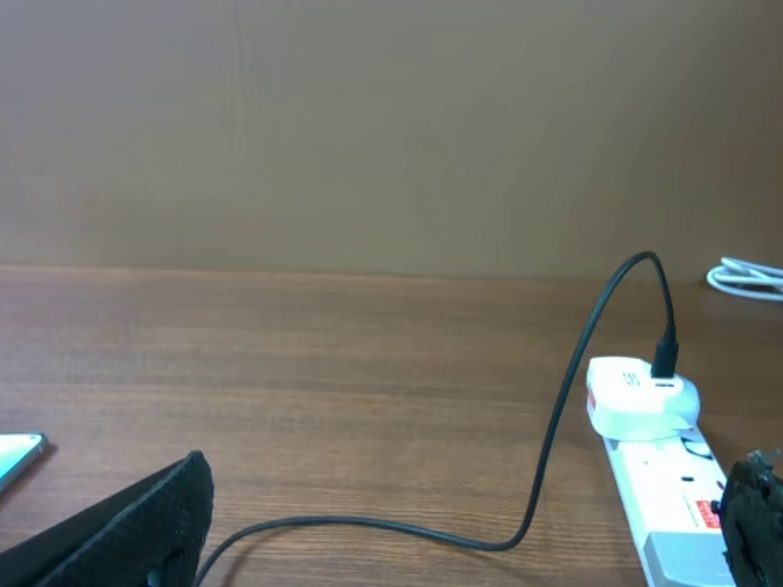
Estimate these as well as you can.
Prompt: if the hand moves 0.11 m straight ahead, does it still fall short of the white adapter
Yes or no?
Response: Yes

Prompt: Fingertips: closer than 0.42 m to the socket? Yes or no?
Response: Yes

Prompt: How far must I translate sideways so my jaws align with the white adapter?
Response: 0.110 m right.

